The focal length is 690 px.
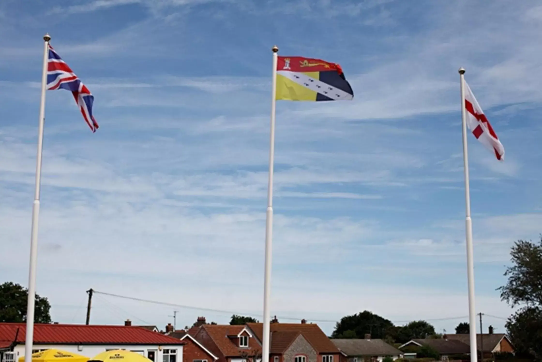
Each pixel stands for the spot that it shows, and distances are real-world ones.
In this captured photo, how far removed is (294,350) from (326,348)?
5991mm

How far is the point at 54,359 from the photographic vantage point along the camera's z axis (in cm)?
2673

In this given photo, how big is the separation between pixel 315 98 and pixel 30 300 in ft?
29.6

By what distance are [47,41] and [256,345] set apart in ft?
185

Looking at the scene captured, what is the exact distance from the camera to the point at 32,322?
706 inches

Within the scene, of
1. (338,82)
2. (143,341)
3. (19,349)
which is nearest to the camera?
(338,82)

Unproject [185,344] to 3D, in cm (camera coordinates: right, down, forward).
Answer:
(-668, 1284, 5431)

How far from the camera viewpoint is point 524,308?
206ft

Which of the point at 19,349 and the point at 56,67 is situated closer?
the point at 56,67

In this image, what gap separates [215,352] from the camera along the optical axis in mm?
66875

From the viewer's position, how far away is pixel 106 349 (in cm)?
4269

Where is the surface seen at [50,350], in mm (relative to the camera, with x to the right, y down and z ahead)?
(-8856, 6774, 27750)

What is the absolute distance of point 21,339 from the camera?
3916 cm

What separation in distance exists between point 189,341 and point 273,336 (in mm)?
18121

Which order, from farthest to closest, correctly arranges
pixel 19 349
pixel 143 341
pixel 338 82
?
pixel 143 341 → pixel 19 349 → pixel 338 82

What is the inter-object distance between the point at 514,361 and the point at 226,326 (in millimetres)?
31789

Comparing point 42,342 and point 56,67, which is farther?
point 42,342

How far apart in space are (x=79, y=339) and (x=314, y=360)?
39.0 metres

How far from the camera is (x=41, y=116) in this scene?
1883 centimetres

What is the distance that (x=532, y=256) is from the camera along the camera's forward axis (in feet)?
205

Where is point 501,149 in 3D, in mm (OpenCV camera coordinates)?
(6459, -875, 19391)

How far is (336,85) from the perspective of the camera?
18.1 m
